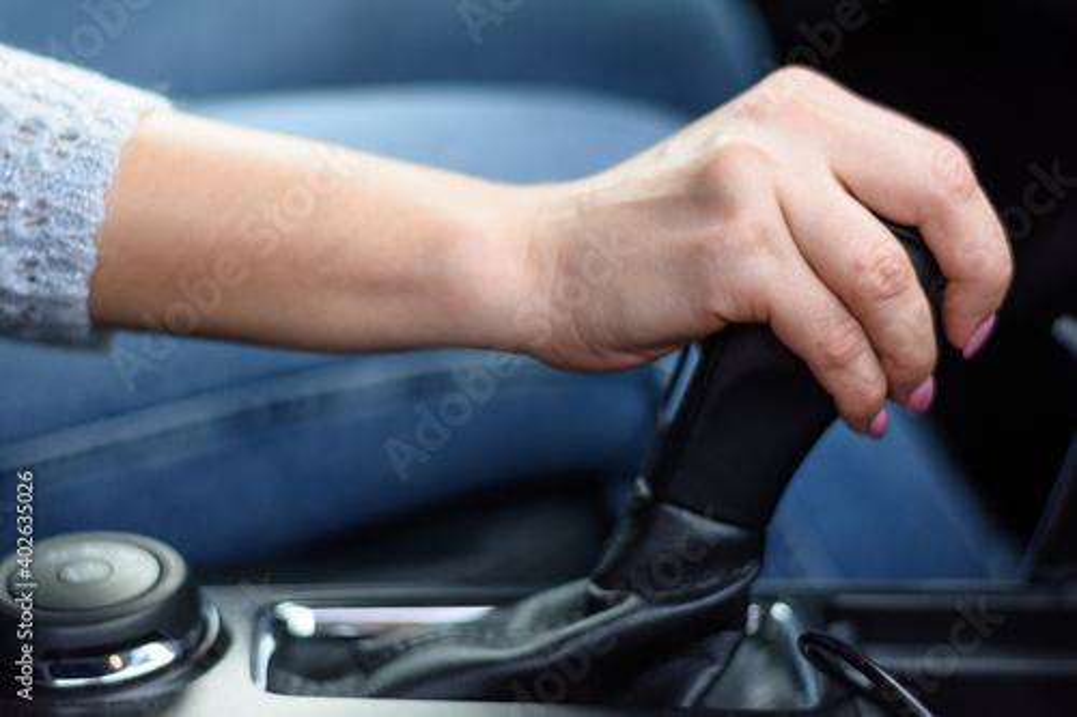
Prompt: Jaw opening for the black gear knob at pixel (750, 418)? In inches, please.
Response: 1.6

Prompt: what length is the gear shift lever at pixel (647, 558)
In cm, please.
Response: 21.2

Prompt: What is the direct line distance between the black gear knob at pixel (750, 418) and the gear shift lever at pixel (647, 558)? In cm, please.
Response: 5.2

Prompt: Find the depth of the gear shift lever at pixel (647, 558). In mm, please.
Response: 524

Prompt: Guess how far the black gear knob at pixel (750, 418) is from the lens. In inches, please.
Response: 20.5

